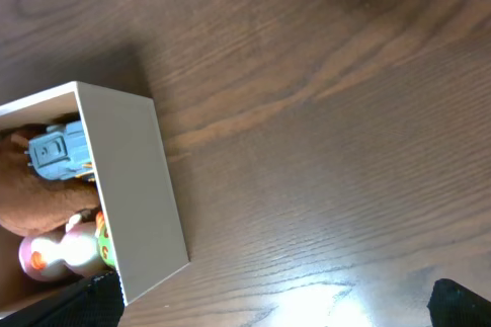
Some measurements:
Q: Find the distance between the brown plush toy and the camera.
(A) 13 inches
(B) 6 inches
A: (A)
